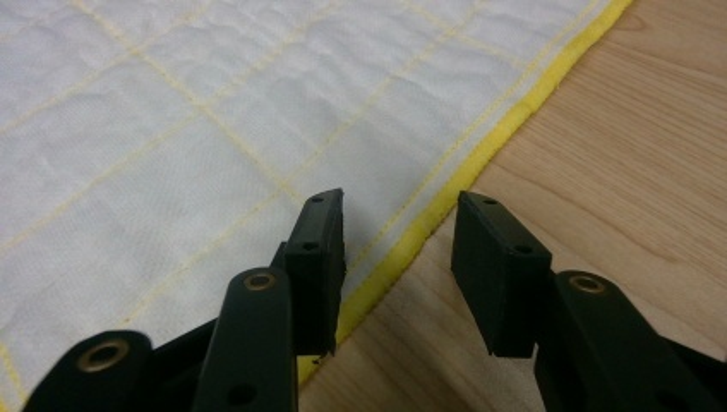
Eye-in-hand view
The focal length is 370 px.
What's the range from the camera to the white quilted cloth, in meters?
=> 0.136
